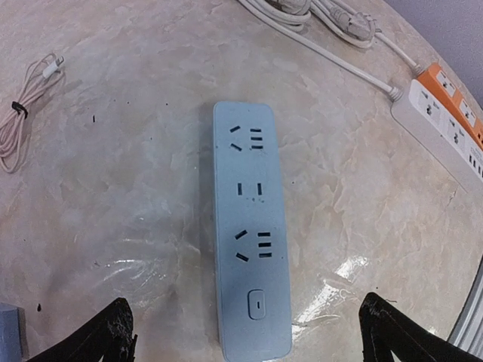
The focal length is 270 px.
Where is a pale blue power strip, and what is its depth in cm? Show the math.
Location: (252, 259)
Endpoints: (216, 232), (285, 229)
Apparent span = √((285 − 216)² + (232 − 229)²) = 69 px
Physical span ≈ 4.3 cm
Depth = focal length × physical span / apparent span = 270 × 4.3 / 69 = 16.8 cm
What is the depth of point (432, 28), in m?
0.357
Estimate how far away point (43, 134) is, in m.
0.173
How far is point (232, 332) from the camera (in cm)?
13.9
